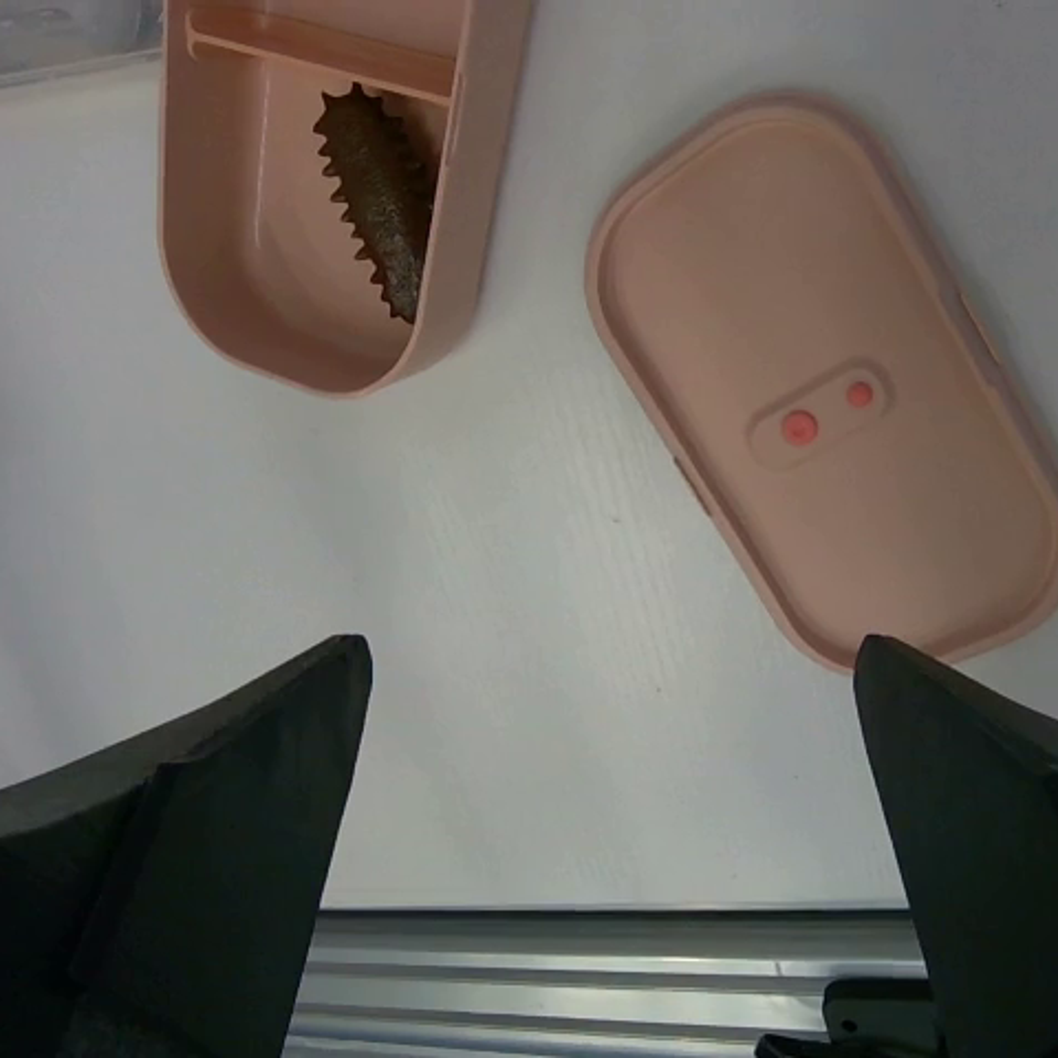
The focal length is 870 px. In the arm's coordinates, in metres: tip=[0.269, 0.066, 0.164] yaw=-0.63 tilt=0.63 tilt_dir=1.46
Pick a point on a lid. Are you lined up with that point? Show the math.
Lid: pixel (779, 309)
Where the gripper would land if it went straight down: (770, 455)
Offset right in the picture: about 0.001 m
Offset up in the picture: about 0.046 m
Picture right, in the arm's axes = (cos(yaw), sin(yaw)) = (cos(-0.63), sin(-0.63)) = (0.808, -0.589)
Picture up, in the arm's axes = (-sin(yaw), cos(yaw)) = (0.589, 0.808)
Move = offset right * picture right + offset up * picture up = 0.001 * (0.808, -0.589) + 0.046 * (0.589, 0.808) = (0.028, 0.037) m
Target = tip + move = (0.269, 0.066) + (0.028, 0.037) = (0.297, 0.103) m
Length of the move = sqrt(0.028^2 + 0.037^2) = 0.046 m
Lined up (within 0.02 m)? 0.046 >= 0.02, so no
